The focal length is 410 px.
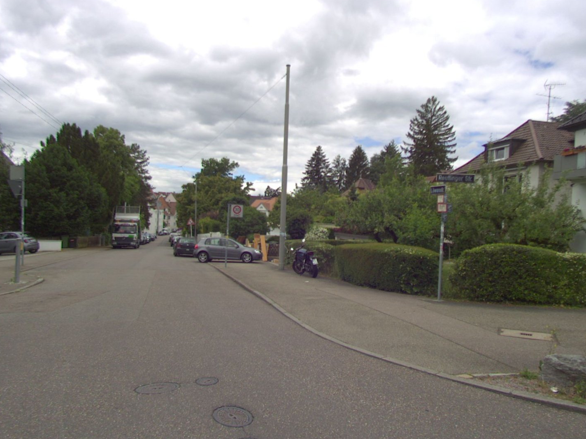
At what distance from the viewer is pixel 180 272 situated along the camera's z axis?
16.1 m

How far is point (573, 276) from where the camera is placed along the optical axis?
8.59 m

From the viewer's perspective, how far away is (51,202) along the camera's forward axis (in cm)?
3247

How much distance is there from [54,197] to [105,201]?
540 cm

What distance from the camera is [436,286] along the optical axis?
10.3 m

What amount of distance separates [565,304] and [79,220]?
3364 cm

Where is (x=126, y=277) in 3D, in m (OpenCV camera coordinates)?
(-5.38, 1.83, 13.16)

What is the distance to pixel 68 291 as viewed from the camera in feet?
32.2

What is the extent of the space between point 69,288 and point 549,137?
34375 millimetres

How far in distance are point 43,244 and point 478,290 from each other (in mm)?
29883

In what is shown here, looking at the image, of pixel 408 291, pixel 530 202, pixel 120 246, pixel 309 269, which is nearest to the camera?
pixel 408 291

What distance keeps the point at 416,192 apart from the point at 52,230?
29447 mm

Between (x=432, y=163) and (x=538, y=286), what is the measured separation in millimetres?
73635

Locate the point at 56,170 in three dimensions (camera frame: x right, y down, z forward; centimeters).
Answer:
(-1919, -387, 3290)

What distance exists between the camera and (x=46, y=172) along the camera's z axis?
1307 inches

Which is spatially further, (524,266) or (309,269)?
(309,269)

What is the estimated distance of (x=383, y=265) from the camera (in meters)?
11.3

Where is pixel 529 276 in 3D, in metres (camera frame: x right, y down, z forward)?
(5.03, 1.18, 8.86)

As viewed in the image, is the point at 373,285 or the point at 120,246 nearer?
the point at 373,285

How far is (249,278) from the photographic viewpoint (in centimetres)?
1408

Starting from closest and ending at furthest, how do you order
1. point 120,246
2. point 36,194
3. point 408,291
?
point 408,291, point 36,194, point 120,246

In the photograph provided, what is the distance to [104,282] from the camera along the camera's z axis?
11.8 metres

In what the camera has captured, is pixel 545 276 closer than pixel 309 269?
Yes
